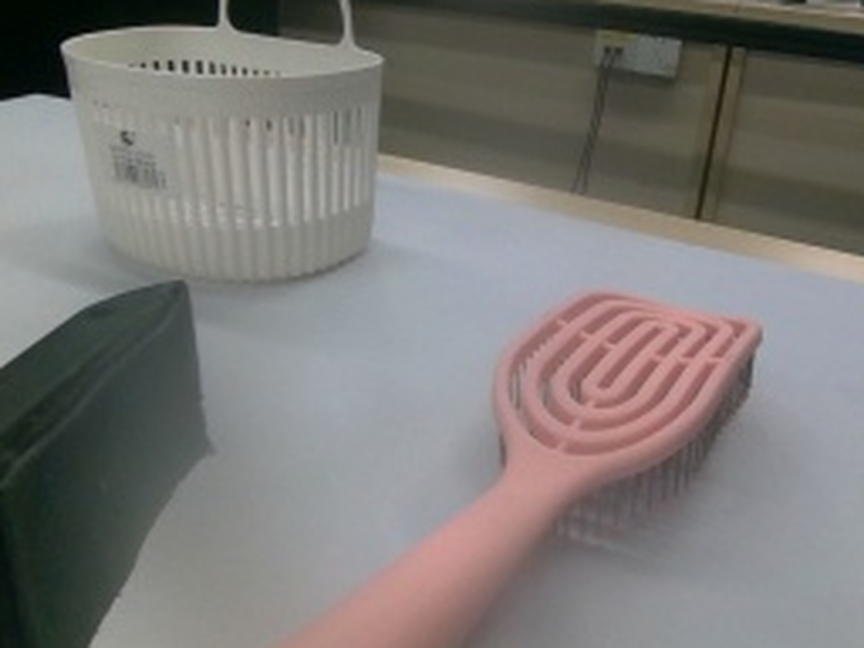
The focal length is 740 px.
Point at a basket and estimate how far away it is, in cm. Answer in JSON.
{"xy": [224, 146], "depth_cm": 31.8}
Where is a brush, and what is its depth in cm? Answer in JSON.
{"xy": [585, 437], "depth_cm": 21.5}
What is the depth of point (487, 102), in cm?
164.3
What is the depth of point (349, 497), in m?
0.227
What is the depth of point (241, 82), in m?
0.306
